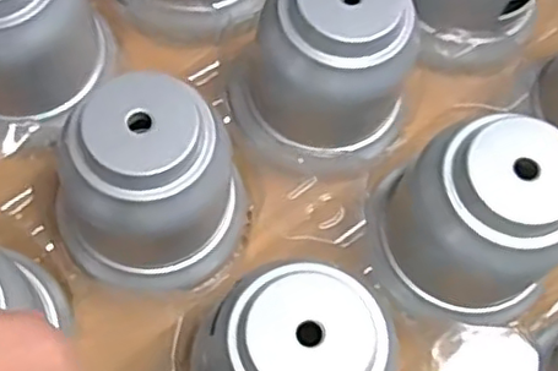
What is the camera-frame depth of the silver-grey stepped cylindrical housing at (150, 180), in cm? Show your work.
Edge pixels: (153, 71), (153, 290)
True size parallel to the image plane ≈ 9.7 cm
Size in the image = 290 - 71 = 219 px
Focal length ≈ 750 px
Depth = focal length × true size / size in the image = 750 × 9.7 / 219 = 33.2 cm
